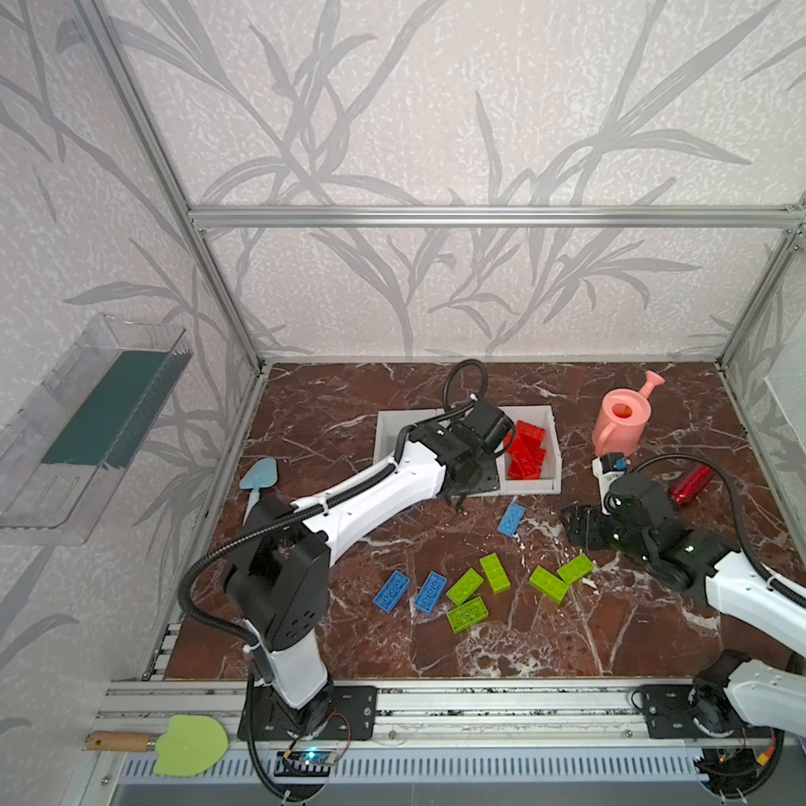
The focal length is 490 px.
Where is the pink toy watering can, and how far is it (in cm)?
(619, 426), 96.9 cm
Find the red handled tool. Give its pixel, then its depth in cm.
(695, 481), 97.4 cm
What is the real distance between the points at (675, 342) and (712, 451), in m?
0.313
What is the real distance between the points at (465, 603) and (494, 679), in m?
0.122
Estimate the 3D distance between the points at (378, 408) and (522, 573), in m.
0.499
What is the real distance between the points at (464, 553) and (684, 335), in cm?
77.0
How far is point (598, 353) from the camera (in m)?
1.272
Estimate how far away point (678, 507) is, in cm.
94.5
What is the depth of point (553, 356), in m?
1.272
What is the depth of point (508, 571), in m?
0.891
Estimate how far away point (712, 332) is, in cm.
121.6
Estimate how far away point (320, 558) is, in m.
0.444
